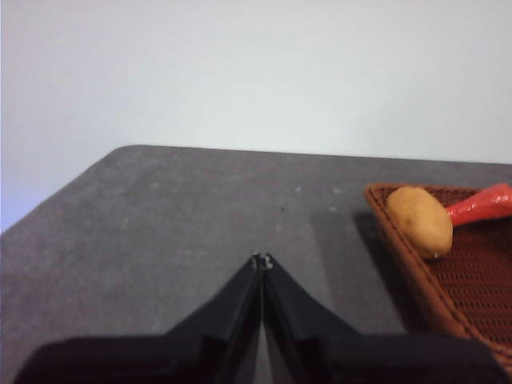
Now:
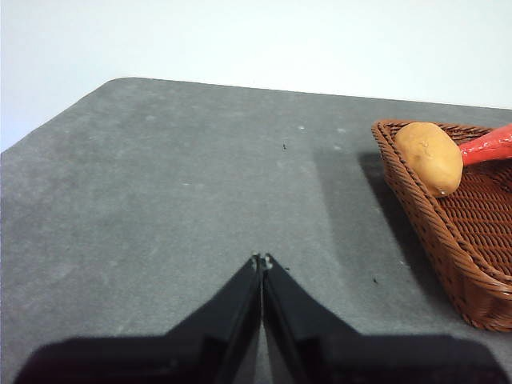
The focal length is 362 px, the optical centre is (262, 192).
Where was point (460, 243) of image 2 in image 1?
[452, 312]
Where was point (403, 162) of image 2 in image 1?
[395, 227]
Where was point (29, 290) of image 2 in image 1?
hidden
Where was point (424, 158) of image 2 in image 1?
[414, 222]
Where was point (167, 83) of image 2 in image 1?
[170, 149]
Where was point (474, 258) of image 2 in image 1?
[467, 329]
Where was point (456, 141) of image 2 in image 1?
[445, 202]
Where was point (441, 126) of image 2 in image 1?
[429, 189]
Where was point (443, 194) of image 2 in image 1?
[437, 256]
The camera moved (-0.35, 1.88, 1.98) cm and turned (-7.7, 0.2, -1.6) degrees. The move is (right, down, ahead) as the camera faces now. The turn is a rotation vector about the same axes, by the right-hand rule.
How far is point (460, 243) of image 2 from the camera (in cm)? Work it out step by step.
Same point in image 1: (452, 312)
Lens distortion: small
Without the rotation = (452, 312) rotated by (7.7, -0.2, 1.6) degrees = (441, 265)
Parallax in y = 265 - 243 = 22 px
Pixels from centre = 265 - 192 = 73 px
Depth = (focal length * move down - pixels from centre * move ahead) / parallax = (362 * 1.88 - 73 * 1.98) / 22 = (680.56 - 144.54) / 22 = 536.02 / 22 = 24.4 cm
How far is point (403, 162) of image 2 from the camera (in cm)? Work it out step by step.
Same point in image 1: (395, 227)
Lens distortion: small
Without the rotation = (395, 227) rotated by (7.7, -0.2, 1.6) degrees = (393, 182)
Parallax in y = 182 - 162 = 20 px
Pixels from centre = 182 - 192 = -10 px
Depth = (focal length * move down - pixels from centre * move ahead) / parallax = (362 * 1.88 - (-10) * 1.98) / 20 = (680.56 - (-19.8)) / 20 = 700.36 / 20 = 35.0 cm
